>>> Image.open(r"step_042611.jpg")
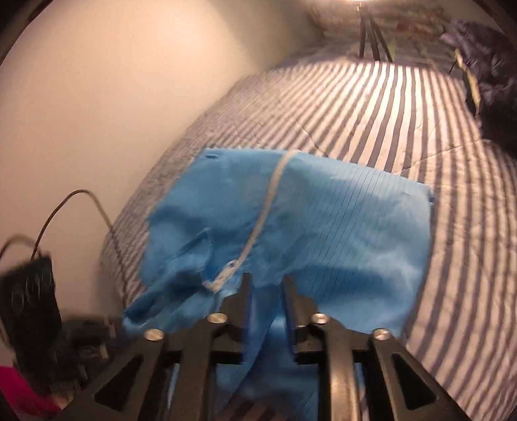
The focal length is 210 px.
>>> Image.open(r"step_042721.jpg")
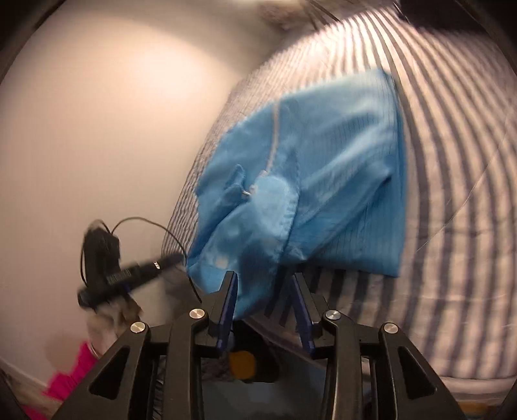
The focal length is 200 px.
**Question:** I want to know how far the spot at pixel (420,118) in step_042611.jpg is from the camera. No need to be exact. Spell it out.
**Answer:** Nine inches

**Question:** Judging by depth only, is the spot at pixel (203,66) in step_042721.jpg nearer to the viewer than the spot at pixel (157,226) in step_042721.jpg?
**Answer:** No

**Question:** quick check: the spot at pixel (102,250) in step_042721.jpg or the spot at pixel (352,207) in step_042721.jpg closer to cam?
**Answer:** The spot at pixel (352,207) in step_042721.jpg

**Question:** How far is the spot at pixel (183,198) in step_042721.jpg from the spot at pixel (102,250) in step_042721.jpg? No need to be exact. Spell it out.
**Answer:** Fourteen inches

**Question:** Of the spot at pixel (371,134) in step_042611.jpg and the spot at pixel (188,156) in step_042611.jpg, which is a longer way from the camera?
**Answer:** The spot at pixel (188,156) in step_042611.jpg

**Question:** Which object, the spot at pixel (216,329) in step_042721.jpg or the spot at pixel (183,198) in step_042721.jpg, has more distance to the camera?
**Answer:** The spot at pixel (183,198) in step_042721.jpg

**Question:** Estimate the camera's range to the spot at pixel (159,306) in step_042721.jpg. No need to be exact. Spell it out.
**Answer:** Twenty inches

